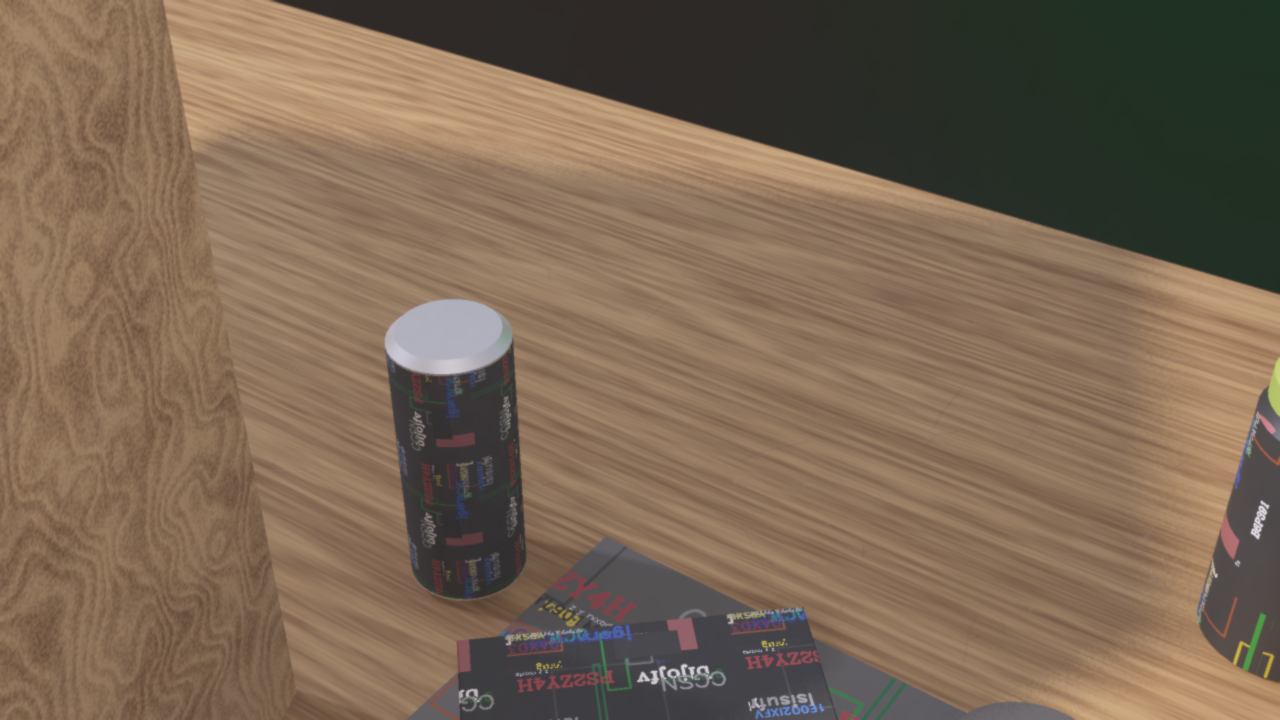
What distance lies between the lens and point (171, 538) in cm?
51.4

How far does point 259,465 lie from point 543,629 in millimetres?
190

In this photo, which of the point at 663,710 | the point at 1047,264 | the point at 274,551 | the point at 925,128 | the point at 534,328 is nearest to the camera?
the point at 663,710

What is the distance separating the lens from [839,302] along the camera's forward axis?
888mm

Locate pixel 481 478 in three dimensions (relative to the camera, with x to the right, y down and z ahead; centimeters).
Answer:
(-6.7, 5.0, 64.4)

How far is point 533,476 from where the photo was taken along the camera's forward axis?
2.489 ft

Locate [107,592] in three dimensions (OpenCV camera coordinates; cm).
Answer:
(-16.8, 7.3, 47.7)

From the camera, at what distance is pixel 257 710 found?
60.3cm

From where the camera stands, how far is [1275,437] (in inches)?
23.18

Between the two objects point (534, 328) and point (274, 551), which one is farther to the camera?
point (534, 328)

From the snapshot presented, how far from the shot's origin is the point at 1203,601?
661 mm

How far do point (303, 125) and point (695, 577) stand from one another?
1.747 feet

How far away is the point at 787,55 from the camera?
2.88 meters

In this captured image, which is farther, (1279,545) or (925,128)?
(925,128)

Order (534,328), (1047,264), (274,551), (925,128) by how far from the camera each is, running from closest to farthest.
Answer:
(274,551) < (534,328) < (1047,264) < (925,128)

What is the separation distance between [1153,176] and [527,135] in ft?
5.57

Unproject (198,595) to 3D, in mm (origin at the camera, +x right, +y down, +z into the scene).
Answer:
(-157, 84, 539)

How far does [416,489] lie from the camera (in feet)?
2.14

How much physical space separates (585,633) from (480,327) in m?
0.14

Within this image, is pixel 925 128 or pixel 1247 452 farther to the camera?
pixel 925 128

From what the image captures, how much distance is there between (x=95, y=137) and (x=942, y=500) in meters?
0.45

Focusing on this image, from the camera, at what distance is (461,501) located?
0.65 meters

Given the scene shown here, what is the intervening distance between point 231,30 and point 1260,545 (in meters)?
0.90
